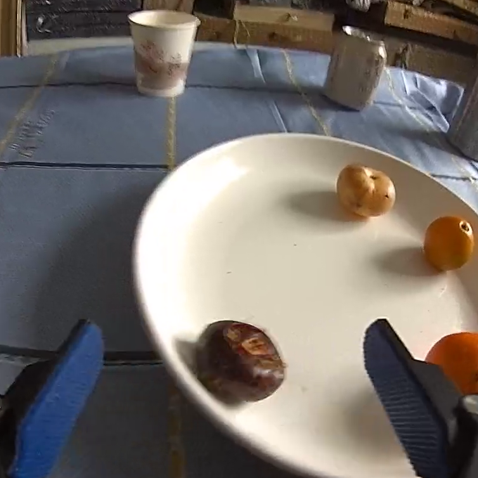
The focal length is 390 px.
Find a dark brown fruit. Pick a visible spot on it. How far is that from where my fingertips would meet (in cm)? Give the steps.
Where the fingertips would meet: pixel (231, 325), depth ≈ 13.1 cm
Dark brown fruit: pixel (240, 371), depth ≈ 15.1 cm
Ahead = object depth - fingertip depth = 15.1 - 13.1 = 2.0 cm
Right of the fingertips ≈ 0.4 cm
Down from the fingertips ≈ 2.5 cm
Total distance = √(ahead² + right² + down²) = √(2.0² + 0.4² + 2.5²) = 3.2 cm
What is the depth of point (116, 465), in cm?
14.3
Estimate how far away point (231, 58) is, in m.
0.493
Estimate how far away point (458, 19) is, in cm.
110.4
